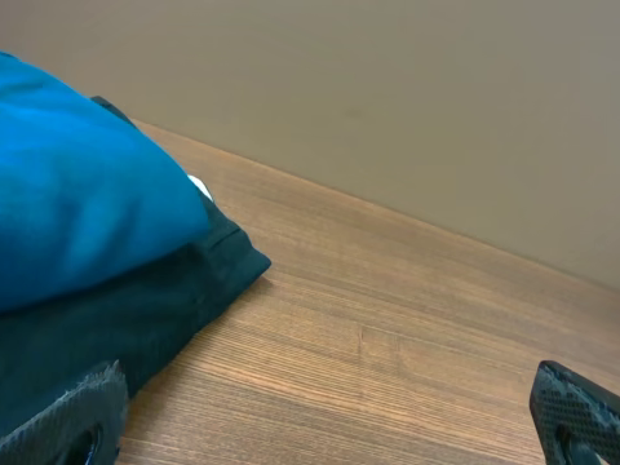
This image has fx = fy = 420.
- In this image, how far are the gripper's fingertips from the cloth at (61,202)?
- The gap is 6.9 inches.
